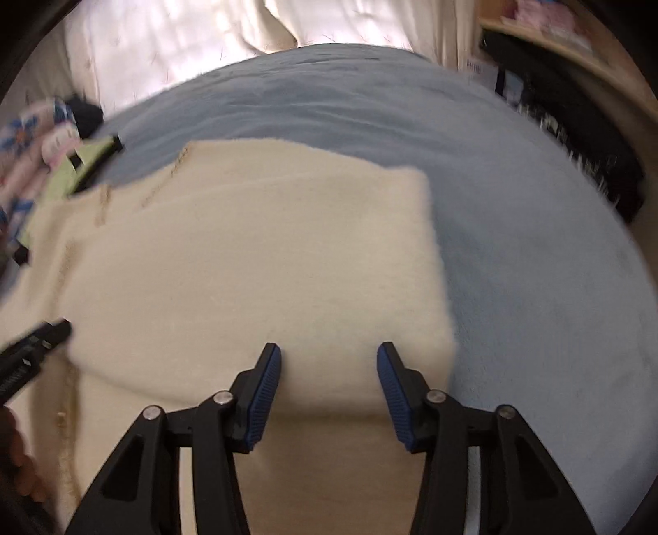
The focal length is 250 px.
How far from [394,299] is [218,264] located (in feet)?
0.35

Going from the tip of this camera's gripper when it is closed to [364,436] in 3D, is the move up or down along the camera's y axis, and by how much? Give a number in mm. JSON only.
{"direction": "down", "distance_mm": 31}

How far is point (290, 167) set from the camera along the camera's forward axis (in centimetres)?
20.5

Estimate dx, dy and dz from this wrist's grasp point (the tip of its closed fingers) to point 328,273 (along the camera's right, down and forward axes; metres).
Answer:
(-0.002, -0.042, 0.008)

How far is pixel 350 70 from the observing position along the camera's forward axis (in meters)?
0.41

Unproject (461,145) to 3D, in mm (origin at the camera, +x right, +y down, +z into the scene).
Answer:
(151, -159, 230)

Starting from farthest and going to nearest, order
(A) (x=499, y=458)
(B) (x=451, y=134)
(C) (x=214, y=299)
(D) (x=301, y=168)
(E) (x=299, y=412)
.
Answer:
(B) (x=451, y=134) → (D) (x=301, y=168) → (C) (x=214, y=299) → (E) (x=299, y=412) → (A) (x=499, y=458)

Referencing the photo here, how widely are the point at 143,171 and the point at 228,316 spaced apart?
30.9 cm

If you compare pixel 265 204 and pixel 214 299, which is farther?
pixel 265 204

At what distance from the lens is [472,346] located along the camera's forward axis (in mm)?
118

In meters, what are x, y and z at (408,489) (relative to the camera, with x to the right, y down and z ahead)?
(0.035, 0.091, 0.080)

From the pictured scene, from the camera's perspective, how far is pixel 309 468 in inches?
3.53

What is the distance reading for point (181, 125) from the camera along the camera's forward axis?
33.1 cm

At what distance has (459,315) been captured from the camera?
12.9 centimetres

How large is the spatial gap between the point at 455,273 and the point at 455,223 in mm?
46

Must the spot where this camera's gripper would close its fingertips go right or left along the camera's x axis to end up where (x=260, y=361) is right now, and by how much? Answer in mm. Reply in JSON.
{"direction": "left", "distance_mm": 30}

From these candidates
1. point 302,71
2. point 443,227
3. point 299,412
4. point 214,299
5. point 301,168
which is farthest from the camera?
point 302,71

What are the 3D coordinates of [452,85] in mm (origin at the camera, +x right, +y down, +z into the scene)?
(254, -408, 353)

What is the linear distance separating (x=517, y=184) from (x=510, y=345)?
18.1 centimetres

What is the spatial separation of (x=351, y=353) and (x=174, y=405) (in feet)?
0.33

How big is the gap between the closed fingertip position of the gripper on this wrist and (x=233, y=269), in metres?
0.08

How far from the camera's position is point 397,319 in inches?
4.56

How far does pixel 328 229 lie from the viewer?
0.515ft

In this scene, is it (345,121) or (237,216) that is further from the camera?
(345,121)

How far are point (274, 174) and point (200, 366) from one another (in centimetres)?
16.3

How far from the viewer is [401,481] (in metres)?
0.08
